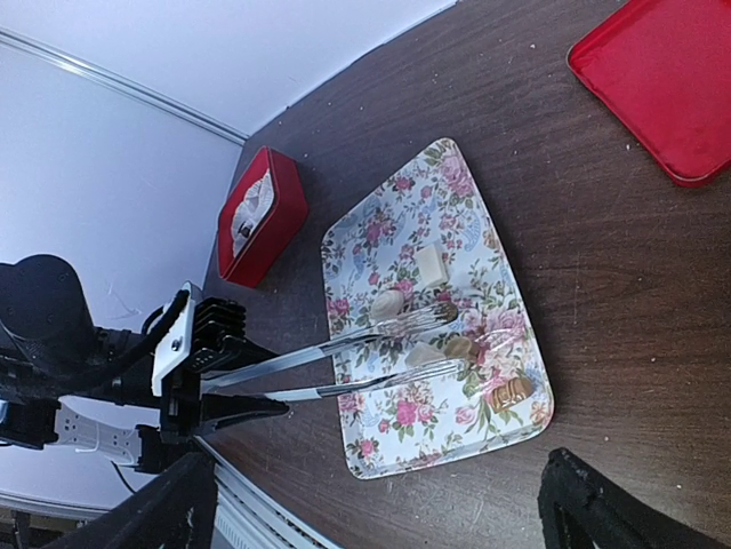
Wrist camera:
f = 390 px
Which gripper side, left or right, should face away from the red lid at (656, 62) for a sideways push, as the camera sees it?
left

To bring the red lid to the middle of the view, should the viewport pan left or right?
right

